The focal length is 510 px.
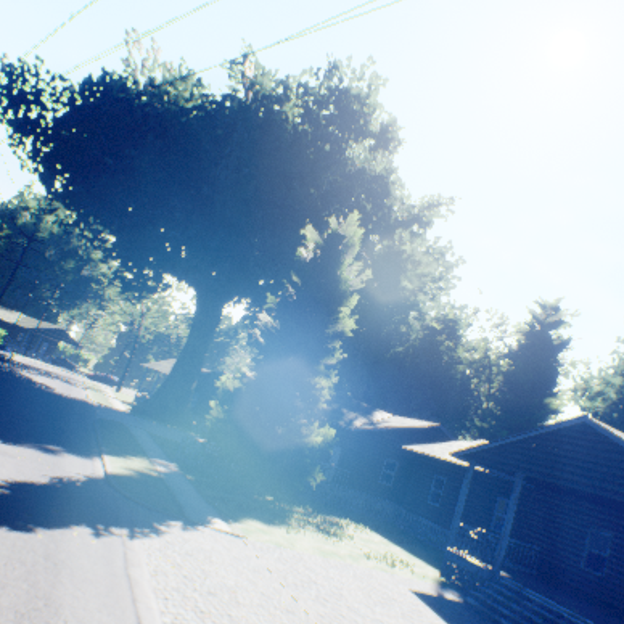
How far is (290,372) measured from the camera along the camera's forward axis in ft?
77.0

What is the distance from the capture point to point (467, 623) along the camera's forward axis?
13.5 meters

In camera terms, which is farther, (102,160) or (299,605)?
(102,160)

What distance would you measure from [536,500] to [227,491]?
13.6 metres

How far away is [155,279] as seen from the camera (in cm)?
4742

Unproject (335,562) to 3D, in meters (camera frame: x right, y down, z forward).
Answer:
(0.75, 7.66, 15.49)

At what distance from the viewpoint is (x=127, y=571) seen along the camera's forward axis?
9.30 m

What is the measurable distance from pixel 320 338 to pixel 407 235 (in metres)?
27.1

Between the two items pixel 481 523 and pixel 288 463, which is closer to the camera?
pixel 288 463

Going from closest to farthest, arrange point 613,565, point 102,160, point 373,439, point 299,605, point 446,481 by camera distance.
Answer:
point 299,605
point 613,565
point 446,481
point 373,439
point 102,160

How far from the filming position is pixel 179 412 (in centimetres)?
4857

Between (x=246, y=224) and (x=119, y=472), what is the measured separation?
2801cm

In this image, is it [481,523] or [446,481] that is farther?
[446,481]

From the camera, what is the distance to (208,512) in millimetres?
16015

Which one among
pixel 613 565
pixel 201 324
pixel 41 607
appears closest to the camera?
pixel 41 607

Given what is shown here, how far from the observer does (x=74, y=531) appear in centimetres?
1052

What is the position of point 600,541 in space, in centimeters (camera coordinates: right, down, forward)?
(1328, 1054, 2247)

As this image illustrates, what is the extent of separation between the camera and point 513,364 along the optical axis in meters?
52.6

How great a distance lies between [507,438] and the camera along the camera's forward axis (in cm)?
1798

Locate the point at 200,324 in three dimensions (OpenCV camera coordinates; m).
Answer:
(-10.66, 1.25, 50.68)

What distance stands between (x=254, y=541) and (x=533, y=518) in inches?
543

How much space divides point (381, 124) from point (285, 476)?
40.7m

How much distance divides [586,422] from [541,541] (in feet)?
28.3
